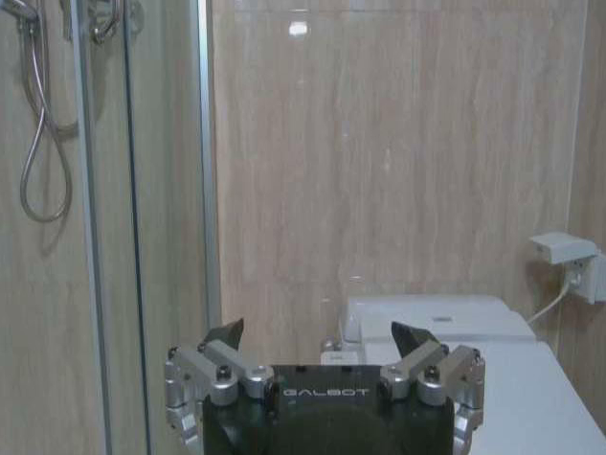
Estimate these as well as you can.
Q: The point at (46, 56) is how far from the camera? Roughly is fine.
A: 37in
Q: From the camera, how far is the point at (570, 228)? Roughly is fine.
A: 36in
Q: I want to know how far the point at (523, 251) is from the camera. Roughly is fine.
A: 37in
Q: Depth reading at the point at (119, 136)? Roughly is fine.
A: 22in
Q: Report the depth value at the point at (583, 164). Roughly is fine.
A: 35in
